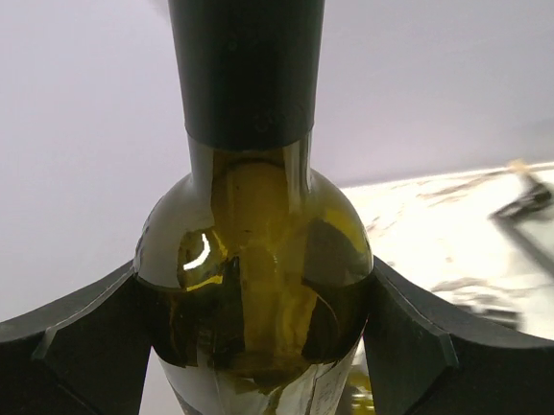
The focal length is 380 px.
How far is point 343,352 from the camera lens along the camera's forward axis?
103mm

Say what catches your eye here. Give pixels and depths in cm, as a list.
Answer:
- dark green wine bottle (254, 265): 8.7 cm

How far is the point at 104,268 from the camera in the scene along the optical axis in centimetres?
42.4

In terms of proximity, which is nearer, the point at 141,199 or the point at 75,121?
the point at 75,121

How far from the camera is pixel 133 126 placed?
0.478 metres

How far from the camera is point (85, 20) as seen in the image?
0.438 meters

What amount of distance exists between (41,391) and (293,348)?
2.08 inches

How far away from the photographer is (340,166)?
730mm

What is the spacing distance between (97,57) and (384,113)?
1.356 ft

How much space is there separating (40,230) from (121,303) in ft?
1.092

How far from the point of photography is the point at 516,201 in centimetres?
54.4

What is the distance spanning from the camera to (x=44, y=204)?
0.380 metres

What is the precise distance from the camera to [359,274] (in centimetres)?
10.5

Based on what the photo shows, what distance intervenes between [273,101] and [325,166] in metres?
0.683

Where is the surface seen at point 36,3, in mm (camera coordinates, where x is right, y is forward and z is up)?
(-253, 395, 216)

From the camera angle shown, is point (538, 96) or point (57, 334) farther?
point (538, 96)

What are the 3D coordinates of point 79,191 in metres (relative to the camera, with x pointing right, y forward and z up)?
(-0.217, 0.410, 0.018)

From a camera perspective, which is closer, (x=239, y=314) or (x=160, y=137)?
(x=239, y=314)
